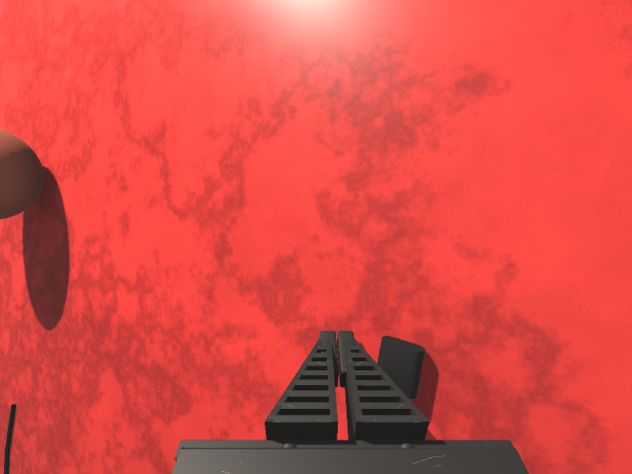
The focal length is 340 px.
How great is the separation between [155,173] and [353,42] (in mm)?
144

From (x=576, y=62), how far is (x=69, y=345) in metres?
0.350

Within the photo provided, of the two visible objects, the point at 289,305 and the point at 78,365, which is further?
the point at 78,365

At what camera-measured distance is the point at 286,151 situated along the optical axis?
169mm

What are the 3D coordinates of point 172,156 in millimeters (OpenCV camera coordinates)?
(-89, -50, 209)

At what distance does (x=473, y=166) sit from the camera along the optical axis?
129mm

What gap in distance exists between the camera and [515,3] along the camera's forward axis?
0.122 m

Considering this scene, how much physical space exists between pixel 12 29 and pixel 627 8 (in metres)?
0.452

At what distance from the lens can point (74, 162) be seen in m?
0.262

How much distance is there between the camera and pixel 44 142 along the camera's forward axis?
0.933 feet

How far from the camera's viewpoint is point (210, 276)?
193mm

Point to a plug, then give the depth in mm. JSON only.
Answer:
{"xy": [402, 363], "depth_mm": 133}

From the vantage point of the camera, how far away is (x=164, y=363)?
8.33 inches

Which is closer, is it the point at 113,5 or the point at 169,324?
the point at 169,324

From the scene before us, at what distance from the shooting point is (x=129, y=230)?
0.751 ft

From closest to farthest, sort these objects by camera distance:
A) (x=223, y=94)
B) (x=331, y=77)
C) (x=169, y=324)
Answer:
(x=331, y=77), (x=223, y=94), (x=169, y=324)

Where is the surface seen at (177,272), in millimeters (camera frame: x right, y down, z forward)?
(-85, 21, 206)

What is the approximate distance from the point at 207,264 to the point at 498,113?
0.524 feet
